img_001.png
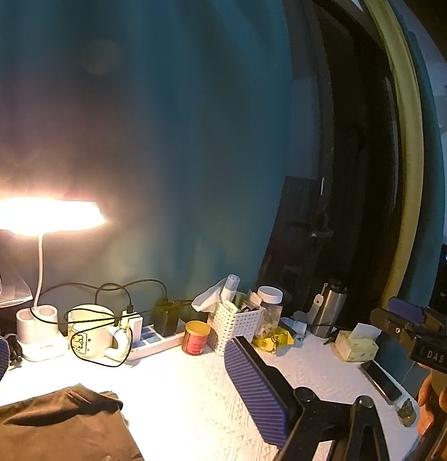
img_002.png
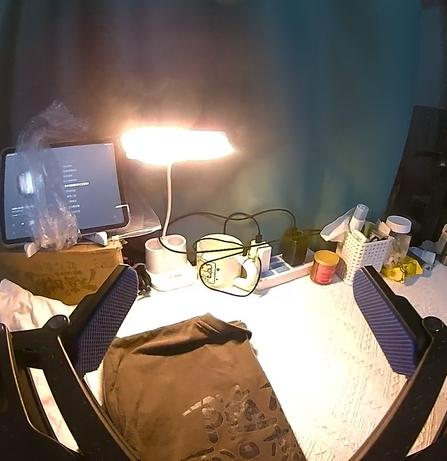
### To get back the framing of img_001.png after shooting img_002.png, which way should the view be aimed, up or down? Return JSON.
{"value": "up"}

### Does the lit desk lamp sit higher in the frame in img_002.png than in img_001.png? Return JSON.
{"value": "yes"}

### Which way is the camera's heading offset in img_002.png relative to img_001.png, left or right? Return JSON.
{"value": "left"}

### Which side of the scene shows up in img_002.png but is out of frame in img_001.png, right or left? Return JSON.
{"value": "left"}

